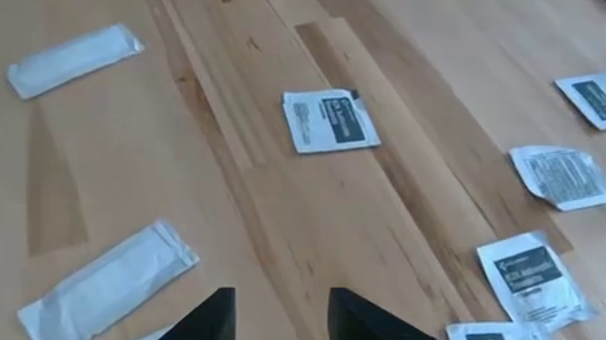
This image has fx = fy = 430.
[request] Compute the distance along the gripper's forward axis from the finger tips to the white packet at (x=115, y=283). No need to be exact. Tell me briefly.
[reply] 102 millimeters more.
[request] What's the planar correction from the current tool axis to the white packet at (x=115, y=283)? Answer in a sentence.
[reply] You'd move 78 millimeters to the left and 48 millimeters down.
